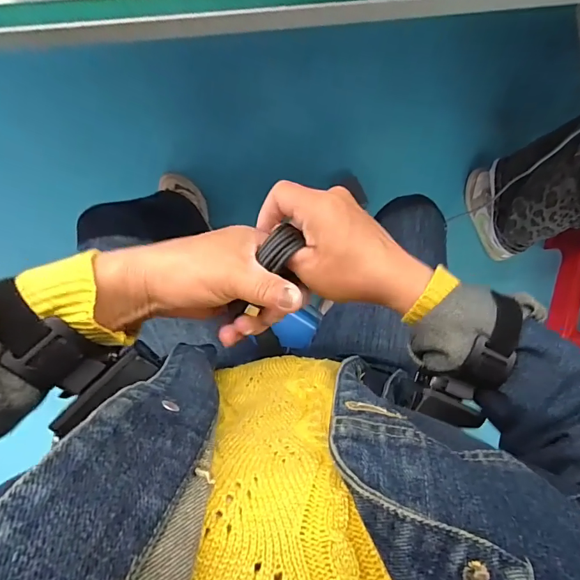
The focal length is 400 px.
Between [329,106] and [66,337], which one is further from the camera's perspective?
[329,106]

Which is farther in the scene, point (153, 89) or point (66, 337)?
point (153, 89)

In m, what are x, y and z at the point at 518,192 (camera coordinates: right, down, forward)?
(0.501, -0.211, 0.809)

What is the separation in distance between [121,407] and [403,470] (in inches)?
4.38

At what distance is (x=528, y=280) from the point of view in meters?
0.947

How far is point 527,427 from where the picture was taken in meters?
0.235

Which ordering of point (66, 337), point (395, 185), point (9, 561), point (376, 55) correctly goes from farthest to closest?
point (395, 185)
point (376, 55)
point (66, 337)
point (9, 561)

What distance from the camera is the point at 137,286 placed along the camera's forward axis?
0.257 metres

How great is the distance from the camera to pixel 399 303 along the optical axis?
0.259 m

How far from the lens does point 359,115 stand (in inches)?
39.26

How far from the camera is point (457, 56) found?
870 millimetres

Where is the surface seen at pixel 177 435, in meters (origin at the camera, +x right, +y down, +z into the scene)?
(-0.040, 0.056, 0.157)

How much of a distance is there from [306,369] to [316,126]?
2.851ft

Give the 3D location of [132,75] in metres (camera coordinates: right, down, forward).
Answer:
(-0.338, -0.480, 1.026)

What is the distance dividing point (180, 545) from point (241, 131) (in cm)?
104.7

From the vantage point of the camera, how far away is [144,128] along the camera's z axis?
1.228m

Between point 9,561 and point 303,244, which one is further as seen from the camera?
point 303,244

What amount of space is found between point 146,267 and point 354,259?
0.409 ft

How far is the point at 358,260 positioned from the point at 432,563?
0.573 feet

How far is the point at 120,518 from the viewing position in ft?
0.397

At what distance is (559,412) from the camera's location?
22.5 centimetres

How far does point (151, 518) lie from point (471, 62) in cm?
103.9

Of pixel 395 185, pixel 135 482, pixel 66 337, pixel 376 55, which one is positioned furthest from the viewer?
pixel 395 185
